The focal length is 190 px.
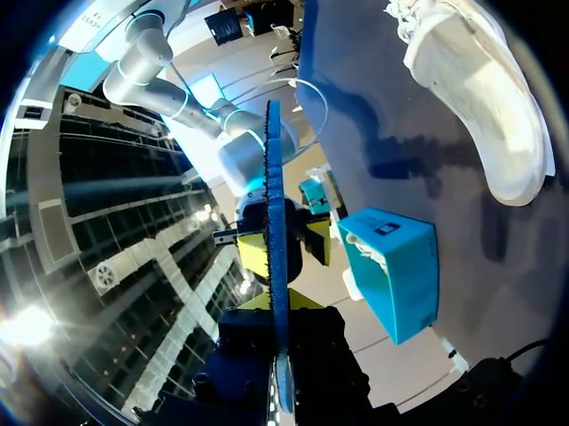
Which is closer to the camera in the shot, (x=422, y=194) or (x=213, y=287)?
(x=422, y=194)

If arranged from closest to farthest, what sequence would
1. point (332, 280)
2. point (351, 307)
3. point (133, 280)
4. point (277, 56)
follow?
point (277, 56) → point (351, 307) → point (332, 280) → point (133, 280)

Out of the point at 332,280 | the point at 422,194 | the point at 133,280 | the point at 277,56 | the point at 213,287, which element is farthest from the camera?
the point at 213,287

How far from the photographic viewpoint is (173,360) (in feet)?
9.623

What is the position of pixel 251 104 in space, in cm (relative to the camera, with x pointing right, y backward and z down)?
(-36.6, -187.8, -131.7)

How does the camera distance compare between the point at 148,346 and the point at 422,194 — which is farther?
the point at 148,346

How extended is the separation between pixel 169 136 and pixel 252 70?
4.805 meters

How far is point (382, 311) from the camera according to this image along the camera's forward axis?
0.498 m

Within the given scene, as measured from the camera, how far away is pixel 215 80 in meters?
1.336

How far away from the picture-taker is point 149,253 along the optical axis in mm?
3630

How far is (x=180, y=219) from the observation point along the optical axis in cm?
495.2

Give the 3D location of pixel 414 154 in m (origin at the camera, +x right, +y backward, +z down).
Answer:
(0.257, -0.285, -0.122)

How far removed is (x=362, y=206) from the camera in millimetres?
715

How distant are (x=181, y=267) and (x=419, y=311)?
17.426 ft

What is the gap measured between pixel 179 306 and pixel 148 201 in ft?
9.243

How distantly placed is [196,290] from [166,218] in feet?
7.185

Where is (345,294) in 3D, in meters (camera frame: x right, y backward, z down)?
(0.851, -2.306, 1.041)

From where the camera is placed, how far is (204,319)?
4572mm

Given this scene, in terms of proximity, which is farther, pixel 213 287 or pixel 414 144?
pixel 213 287

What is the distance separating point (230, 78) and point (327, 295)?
306.7 cm

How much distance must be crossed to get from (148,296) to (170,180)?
3374mm

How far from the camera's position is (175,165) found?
516.2 cm

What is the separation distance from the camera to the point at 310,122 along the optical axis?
2.894ft
